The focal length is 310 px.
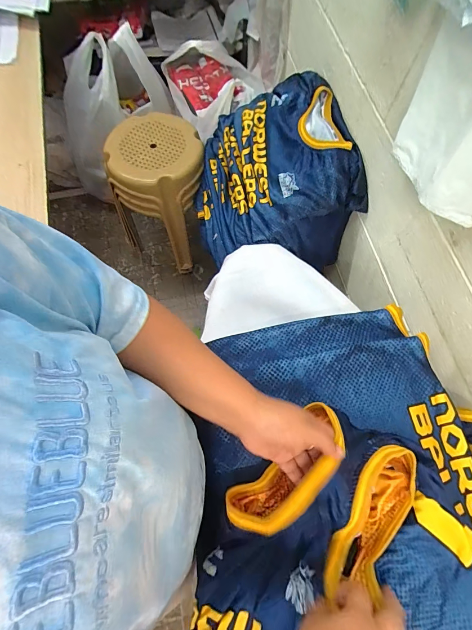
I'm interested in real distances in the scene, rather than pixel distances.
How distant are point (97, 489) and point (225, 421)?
7.92 inches

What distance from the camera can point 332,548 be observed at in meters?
0.38

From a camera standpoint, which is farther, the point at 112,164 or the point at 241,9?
the point at 241,9

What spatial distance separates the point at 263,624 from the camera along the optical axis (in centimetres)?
37.5

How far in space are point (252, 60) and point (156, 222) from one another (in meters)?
0.79

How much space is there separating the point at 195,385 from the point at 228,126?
89.6 cm

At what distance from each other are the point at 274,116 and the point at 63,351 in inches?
35.18

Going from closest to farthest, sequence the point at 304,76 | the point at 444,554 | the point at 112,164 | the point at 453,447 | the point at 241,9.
1. the point at 444,554
2. the point at 453,447
3. the point at 304,76
4. the point at 112,164
5. the point at 241,9

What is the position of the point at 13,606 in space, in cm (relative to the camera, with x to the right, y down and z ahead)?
(-9.8, 12.9, 13.9)

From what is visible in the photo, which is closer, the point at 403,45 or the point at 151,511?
the point at 151,511

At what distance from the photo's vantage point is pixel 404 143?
55.5cm

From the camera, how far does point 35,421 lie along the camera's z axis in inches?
6.44

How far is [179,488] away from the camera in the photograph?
11.69 inches

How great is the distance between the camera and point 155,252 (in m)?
1.42

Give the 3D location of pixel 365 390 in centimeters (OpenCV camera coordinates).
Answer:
(20.4, 11.9, 49.7)

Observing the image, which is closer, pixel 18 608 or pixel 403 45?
pixel 18 608

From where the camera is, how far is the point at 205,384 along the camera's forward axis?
1.161 feet

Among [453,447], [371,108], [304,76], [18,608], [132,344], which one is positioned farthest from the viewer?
[304,76]

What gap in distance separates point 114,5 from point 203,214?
824 mm

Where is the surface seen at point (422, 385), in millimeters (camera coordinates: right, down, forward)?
(304, 116, 514)

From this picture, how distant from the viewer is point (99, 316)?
0.30 metres

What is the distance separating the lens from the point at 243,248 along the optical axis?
0.74 metres

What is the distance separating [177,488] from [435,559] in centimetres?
35.7
